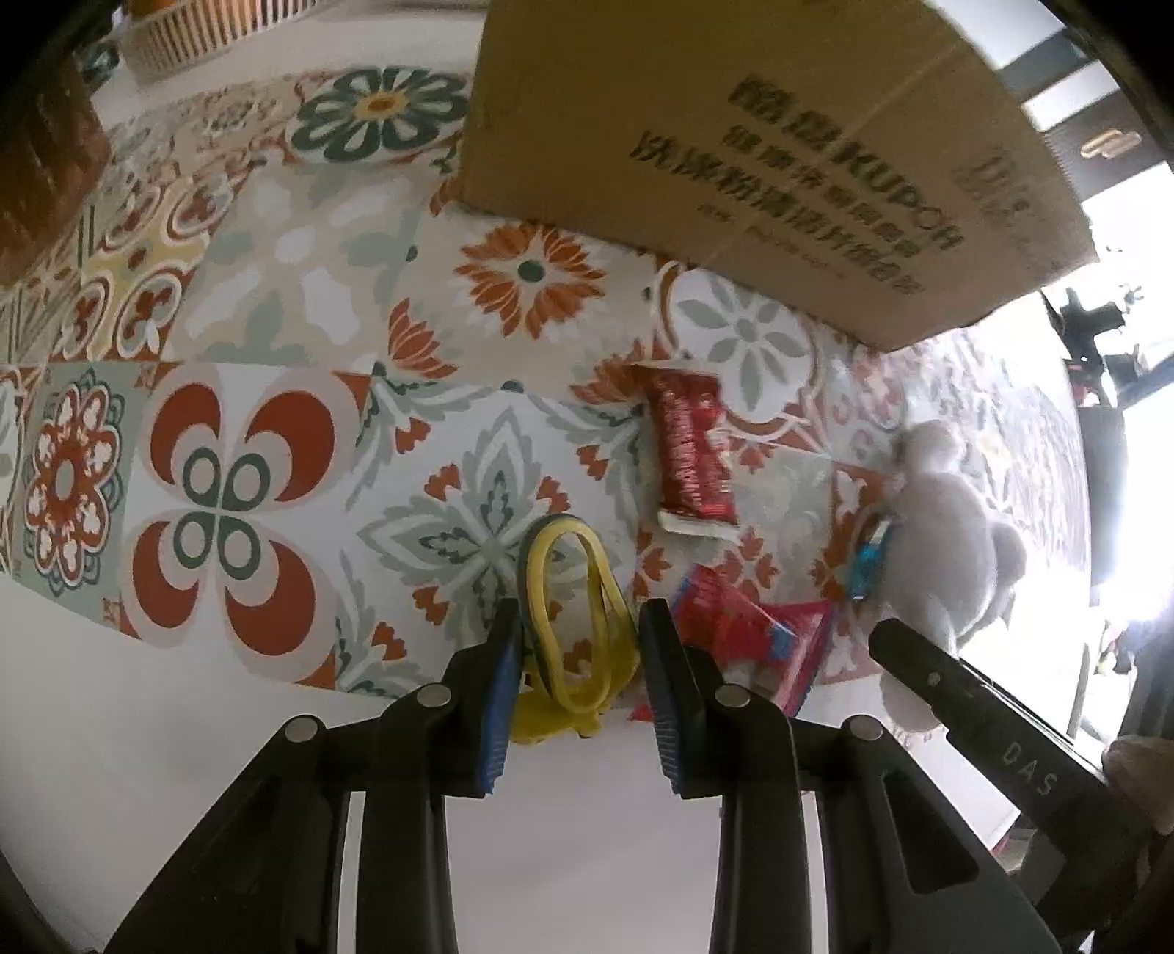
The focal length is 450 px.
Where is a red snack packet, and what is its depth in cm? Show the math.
Location: (690, 456)
Edges: (677, 369), (703, 535)
Span in pixels = √((703 - 677)² + (535 - 369)²) = 168 px
Physical span ≈ 5.6 cm
Depth = focal length × physical span / span in pixels = 450 × 5.6 / 168 = 15.0 cm
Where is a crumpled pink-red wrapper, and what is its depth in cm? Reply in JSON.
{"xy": [756, 638], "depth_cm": 12.9}
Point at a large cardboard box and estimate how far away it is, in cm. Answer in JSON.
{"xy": [771, 147], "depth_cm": 9.6}
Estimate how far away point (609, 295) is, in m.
0.16
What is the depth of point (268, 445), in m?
0.12
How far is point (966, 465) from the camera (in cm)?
22.7
